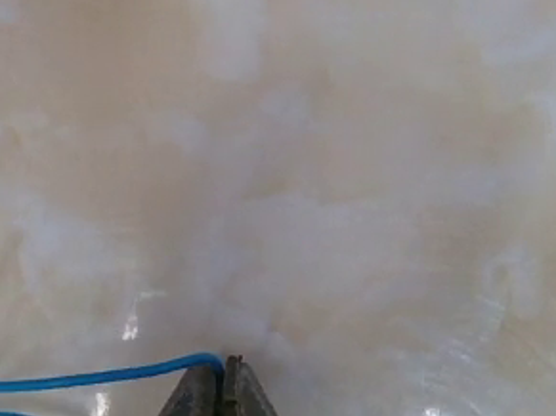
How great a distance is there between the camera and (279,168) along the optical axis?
152 millimetres

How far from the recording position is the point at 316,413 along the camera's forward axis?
14.9 cm

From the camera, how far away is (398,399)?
15.0 cm

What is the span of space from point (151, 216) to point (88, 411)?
0.134 feet

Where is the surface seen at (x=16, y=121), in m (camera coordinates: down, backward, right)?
(-0.017, -0.148, -0.052)

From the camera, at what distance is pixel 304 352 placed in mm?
149

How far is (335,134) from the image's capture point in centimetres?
15.3

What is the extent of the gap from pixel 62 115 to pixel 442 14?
79 mm

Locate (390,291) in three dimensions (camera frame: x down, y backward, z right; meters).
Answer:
(0.017, -0.152, 0.023)

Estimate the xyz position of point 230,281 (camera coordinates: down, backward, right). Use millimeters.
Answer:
(15, -149, -10)

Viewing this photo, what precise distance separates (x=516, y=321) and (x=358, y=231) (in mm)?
37

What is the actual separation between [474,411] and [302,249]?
48 mm

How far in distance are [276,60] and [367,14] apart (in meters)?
0.021

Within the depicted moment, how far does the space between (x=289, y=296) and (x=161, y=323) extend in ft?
0.086

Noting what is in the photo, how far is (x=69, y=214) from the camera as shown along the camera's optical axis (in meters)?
0.147

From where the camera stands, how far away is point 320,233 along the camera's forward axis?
0.497ft

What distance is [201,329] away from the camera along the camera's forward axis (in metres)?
0.148

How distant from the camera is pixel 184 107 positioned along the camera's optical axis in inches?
5.95
